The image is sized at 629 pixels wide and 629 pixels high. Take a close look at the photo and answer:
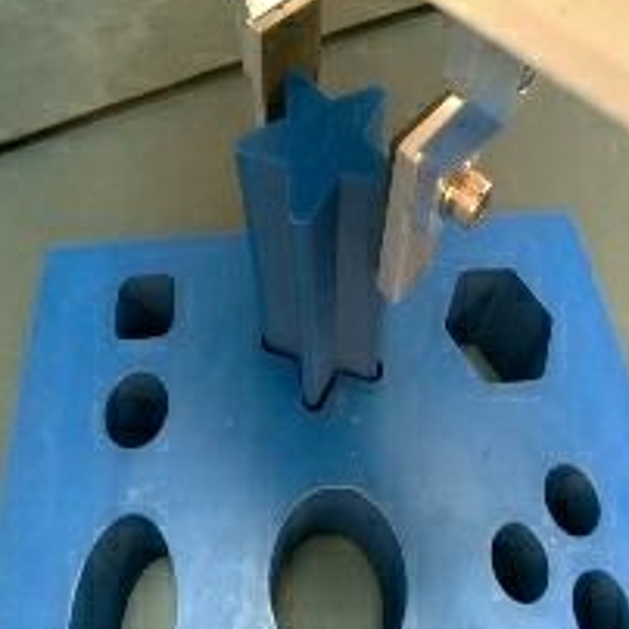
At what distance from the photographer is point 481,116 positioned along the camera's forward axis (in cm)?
9.7

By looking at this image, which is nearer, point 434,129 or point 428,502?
point 434,129

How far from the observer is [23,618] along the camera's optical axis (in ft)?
0.476

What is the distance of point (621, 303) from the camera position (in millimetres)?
261

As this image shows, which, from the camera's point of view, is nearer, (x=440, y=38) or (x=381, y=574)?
(x=381, y=574)

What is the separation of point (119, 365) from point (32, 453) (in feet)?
0.117

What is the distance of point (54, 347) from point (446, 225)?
163mm

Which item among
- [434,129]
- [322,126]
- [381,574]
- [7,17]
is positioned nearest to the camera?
[434,129]

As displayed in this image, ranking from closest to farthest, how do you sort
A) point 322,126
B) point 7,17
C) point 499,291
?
point 322,126, point 499,291, point 7,17

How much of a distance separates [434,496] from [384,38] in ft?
0.869

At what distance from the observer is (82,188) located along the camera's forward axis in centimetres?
27.9

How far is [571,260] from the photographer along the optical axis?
0.681 feet

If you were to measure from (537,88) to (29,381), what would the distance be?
327mm

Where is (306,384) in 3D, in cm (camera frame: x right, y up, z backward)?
(-0.3, -1.8, -16.8)

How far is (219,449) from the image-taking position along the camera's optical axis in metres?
0.169

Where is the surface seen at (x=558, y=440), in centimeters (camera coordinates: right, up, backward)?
(8.7, -3.4, -17.5)

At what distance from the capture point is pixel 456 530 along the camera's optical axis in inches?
6.33

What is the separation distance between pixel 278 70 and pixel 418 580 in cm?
12.3

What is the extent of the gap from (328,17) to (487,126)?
26.8cm

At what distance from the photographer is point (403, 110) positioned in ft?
1.035

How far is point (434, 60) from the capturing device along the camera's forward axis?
33.7cm

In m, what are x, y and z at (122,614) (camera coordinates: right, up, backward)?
(-0.074, -0.087, -0.187)

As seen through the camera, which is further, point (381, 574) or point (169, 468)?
point (381, 574)
